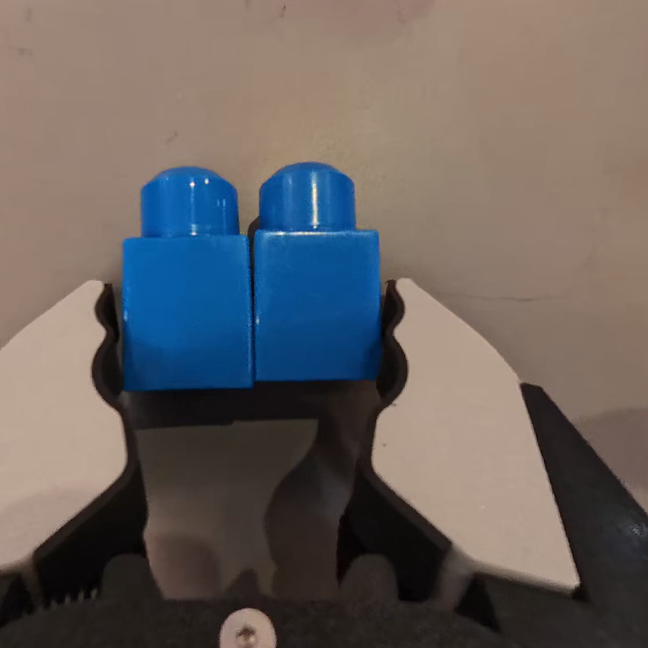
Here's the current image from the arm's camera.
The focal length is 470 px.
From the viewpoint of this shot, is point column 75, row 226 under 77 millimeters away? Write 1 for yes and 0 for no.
0
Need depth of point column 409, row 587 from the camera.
Its depth is about 7.3 centimeters.
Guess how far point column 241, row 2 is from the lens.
15.0 centimeters, roughly.
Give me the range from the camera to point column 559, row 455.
8.1 centimeters or so.
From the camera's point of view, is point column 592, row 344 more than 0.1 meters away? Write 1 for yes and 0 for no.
1
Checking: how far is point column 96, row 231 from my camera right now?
It's roughly 13.5 centimeters from the lens.
